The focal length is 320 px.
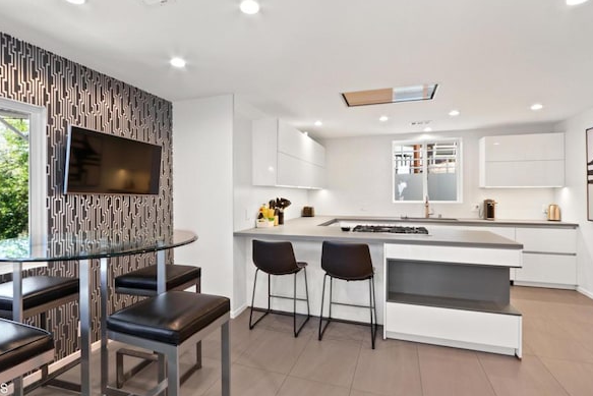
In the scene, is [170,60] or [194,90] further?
[194,90]

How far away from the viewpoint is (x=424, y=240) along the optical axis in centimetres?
285

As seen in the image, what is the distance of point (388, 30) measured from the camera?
209 cm

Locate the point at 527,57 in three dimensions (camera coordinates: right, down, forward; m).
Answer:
(1.79, -1.09, 2.50)

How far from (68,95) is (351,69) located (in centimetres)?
234

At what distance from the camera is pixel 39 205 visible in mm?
2325

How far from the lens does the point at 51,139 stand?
7.82ft

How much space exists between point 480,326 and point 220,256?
2.54m

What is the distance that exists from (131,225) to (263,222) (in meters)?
1.47

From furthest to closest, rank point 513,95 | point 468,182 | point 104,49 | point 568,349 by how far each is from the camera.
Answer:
point 468,182, point 513,95, point 568,349, point 104,49

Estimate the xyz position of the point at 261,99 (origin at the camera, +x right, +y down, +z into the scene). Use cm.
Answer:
(-39, -112, 360)

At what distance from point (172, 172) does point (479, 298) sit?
3416mm

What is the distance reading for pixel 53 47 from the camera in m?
2.27

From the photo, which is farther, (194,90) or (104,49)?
(194,90)

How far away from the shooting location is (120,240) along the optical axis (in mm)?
1770

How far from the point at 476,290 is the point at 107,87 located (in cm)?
387

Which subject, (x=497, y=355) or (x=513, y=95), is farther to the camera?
(x=513, y=95)

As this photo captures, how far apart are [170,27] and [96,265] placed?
2.04m

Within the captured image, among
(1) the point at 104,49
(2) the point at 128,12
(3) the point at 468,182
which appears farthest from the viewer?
(3) the point at 468,182

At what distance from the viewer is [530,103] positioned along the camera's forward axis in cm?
379

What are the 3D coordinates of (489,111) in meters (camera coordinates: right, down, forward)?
(2.48, -1.11, 4.14)

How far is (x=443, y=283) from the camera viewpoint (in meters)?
3.09

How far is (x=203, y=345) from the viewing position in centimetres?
281
